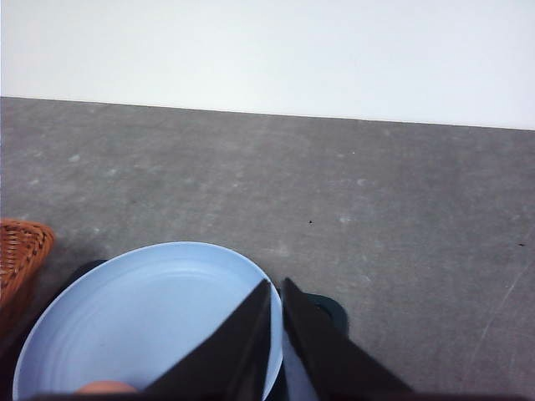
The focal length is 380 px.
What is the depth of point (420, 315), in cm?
33.9
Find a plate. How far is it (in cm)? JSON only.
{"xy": [151, 310], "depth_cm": 33.8}
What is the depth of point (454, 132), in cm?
62.0
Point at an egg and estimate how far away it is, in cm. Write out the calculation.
Location: (104, 387)
Edge pixels: (81, 387), (133, 387)
Size in pixels = 133 − 81 = 52 px
Physical size ≈ 3.5 cm
Depth = focal length × physical size / size in pixels = 380 × 3.5 / 52 = 25.6 cm
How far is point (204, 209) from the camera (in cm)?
47.0
